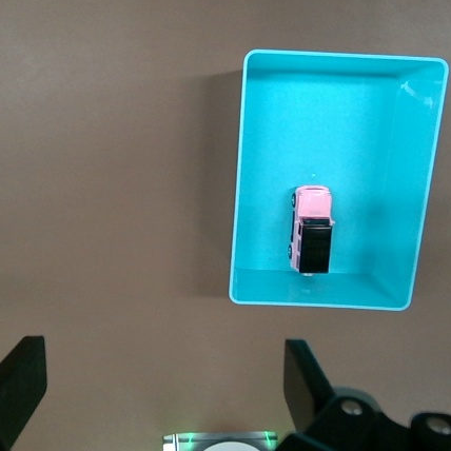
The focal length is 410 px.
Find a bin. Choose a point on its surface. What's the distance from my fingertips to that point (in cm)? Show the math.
Where the fingertips would meet: pixel (169, 348), depth ≈ 16.4 cm
Bin: pixel (321, 124), depth ≈ 59.6 cm
Forward = object depth - fingertip depth = 59.6 - 16.4 = 43.2 cm
Right of the fingertips ≈ 19.4 cm
Down from the fingertips ≈ -16.9 cm
Straight-line distance = sqrt(forward^2 + right^2 + down^2) = sqrt(43.2^2 + 19.4^2 + (-16.9)^2) = 50.3 cm
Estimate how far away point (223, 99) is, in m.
0.588
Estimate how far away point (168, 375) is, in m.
0.678
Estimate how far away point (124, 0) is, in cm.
56.2
